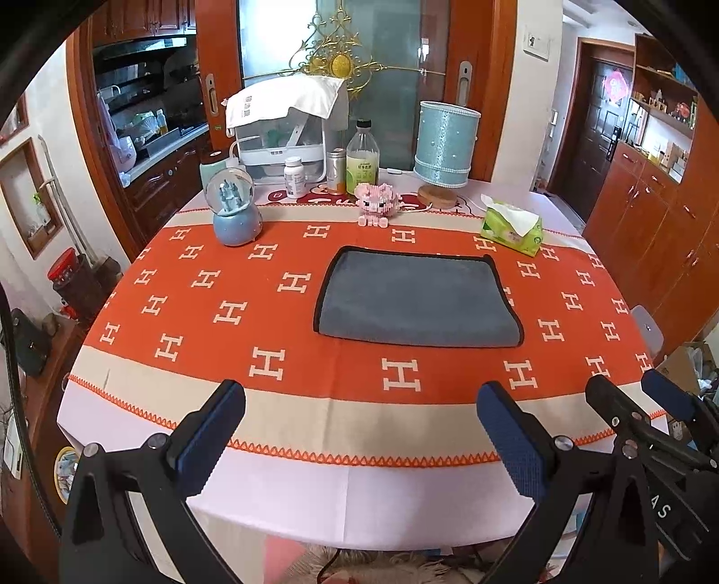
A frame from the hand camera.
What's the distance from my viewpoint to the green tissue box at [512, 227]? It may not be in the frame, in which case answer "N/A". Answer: about 45.6 centimeters
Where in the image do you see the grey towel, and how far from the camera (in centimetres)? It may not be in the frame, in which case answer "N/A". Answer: [418, 299], 40.8 centimeters
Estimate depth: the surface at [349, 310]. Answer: about 38.3 centimeters
